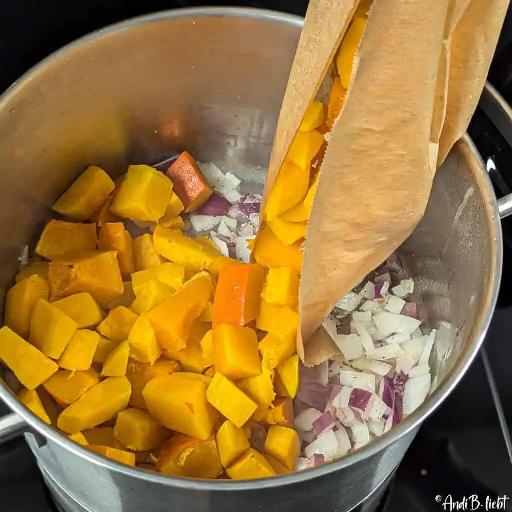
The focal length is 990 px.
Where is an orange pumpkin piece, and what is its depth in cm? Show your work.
Location: (238, 294)
Edges: (226, 323), (251, 264)
Size in pixels = sqrt((251 - 226)^2 + (323 - 264)^2) = 64 px
Physical size ≈ 2.8 cm
Distance from the camera = focal length * physical size / size in pixels = 990 * 2.8 / 64 = 43.3 cm
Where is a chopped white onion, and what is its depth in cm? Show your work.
Location: (416, 392)
Edges: (404, 414), (429, 373)
Size in pixels = sqrt((429 - 404)^2 + (414 - 373)^2) = 48 px
Physical size ≈ 2.1 cm
Distance from the camera = focal length * physical size / size in pixels = 990 * 2.1 / 48 = 43.3 cm
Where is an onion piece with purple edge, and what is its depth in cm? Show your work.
Location: (323, 446)
Edges: (304, 454), (337, 440)
Size in pixels = sqrt((337 - 304)^2 + (454 - 440)^2) = 36 px
Physical size ≈ 1.5 cm
Distance from the camera = focal length * physical size / size in pixels = 990 * 1.5 / 36 = 41.2 cm
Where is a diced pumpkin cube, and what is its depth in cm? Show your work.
Location: (181, 313)
Edges: (161, 345), (207, 273)
Size in pixels = sqrt((207 - 161)^2 + (345 - 273)^2) = 85 px
Physical size ≈ 3.6 cm
Distance from the camera = focal length * physical size / size in pixels = 990 * 3.6 / 85 = 41.9 cm
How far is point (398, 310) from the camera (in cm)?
46.0
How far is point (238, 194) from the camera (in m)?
0.501
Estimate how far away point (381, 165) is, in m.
0.349
